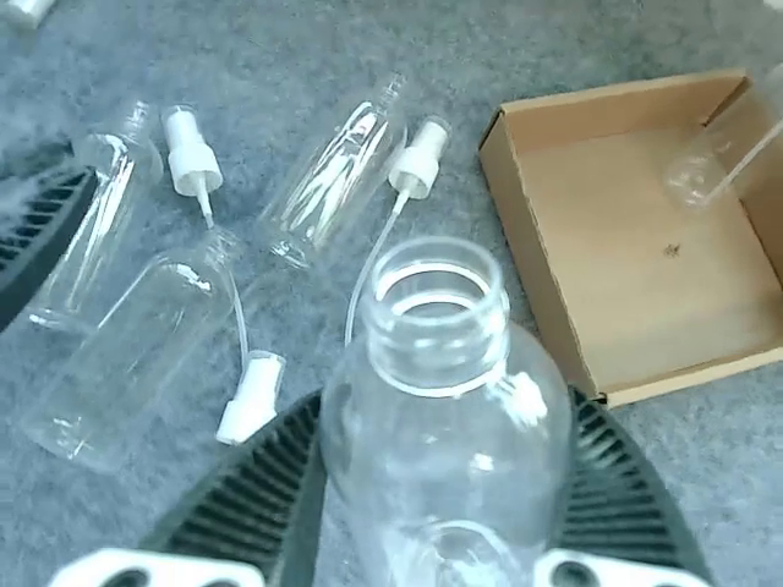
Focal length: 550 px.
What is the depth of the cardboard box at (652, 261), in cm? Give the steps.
Real size ~ 15.9 cm
Opposite edges: (622, 83), (674, 391)
Size in the image = sqrt((674 - 622)**2 + (391 - 83)**2) = 312 px
Distance = focal length * real size / size in the image = 550 * 15.9 / 312 = 28.0 cm
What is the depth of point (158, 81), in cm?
29.9
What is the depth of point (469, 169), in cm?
30.9
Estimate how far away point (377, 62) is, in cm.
32.3
